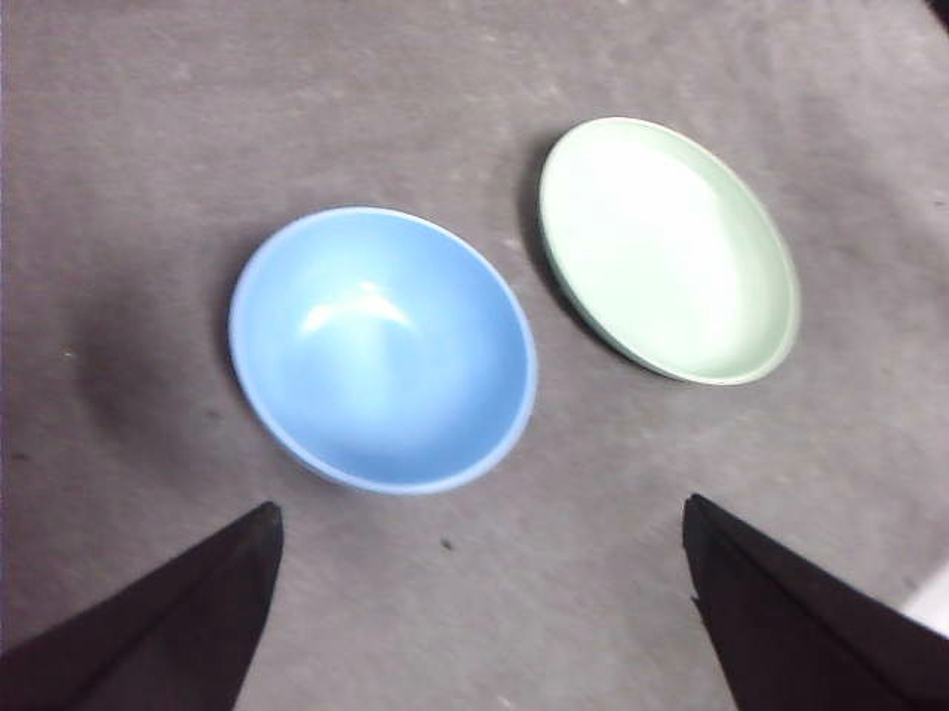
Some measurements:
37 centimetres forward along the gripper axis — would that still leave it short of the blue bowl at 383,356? no
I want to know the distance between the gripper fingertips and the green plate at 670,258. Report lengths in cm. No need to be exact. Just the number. 39
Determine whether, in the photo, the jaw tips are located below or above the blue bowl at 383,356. below
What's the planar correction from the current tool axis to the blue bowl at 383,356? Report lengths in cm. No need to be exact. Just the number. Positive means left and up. [5, -5]
